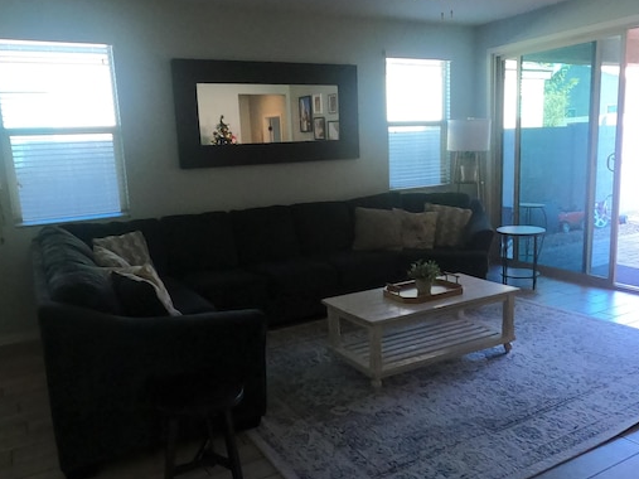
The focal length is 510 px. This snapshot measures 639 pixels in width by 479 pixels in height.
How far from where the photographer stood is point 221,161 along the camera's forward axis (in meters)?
4.47

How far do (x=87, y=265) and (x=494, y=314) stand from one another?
3.08 metres

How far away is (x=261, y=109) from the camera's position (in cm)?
460

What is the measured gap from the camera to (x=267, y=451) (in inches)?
93.3

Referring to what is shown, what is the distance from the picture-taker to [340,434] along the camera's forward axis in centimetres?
250

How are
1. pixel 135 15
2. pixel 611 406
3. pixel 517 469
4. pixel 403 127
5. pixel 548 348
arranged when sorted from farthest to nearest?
1. pixel 403 127
2. pixel 135 15
3. pixel 548 348
4. pixel 611 406
5. pixel 517 469

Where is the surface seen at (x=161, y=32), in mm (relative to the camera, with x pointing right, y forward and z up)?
(-1277, 4150, 1678)

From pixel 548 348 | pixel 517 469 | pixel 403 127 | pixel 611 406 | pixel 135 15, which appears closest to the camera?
pixel 517 469

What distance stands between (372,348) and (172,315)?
1.14 m

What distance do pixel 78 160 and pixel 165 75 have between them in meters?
0.99

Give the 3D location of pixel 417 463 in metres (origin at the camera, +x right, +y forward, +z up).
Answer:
(0.43, 2.24, -0.98)

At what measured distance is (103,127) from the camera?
13.3 feet

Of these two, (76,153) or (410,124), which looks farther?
(410,124)

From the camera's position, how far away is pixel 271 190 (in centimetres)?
477

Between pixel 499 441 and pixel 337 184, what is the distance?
3.18m

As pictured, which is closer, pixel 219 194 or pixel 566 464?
pixel 566 464

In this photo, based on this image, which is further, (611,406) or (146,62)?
(146,62)

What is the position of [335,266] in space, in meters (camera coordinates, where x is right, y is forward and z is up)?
(0.13, 4.16, -0.22)

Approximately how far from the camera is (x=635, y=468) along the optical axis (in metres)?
2.16

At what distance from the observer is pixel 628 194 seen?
534 cm

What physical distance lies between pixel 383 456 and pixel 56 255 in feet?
6.35

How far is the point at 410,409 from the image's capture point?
107 inches

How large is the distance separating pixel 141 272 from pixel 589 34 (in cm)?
437
